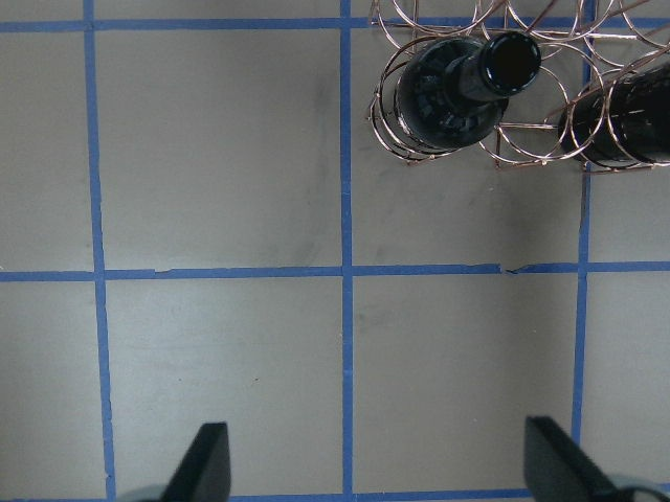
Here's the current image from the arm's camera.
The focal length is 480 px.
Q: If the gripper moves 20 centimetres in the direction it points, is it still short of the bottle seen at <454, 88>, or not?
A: No
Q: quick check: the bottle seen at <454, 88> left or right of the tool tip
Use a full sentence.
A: Relative to the end effector, the bottle seen at <454, 88> falls on the right.
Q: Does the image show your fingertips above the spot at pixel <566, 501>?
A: Yes.
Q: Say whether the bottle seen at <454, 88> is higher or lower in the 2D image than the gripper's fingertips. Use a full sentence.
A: In the 2D image, the bottle seen at <454, 88> appears higher than the gripper's fingertips.
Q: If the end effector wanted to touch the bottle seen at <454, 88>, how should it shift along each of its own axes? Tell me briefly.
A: Shift 5.4 centimetres right, 14.0 centimetres up and 12.7 centimetres forward.
